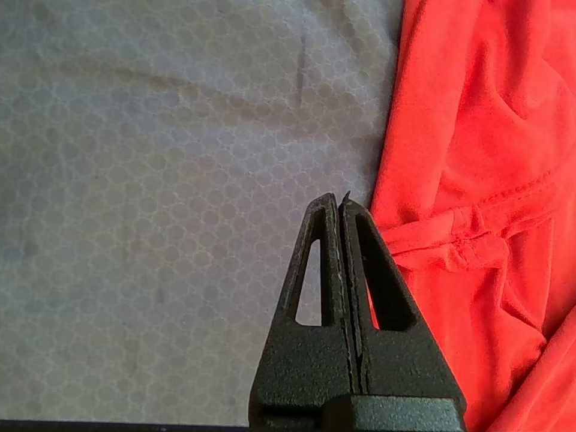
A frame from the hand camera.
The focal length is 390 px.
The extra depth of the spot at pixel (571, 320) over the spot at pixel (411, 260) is three centimetres.
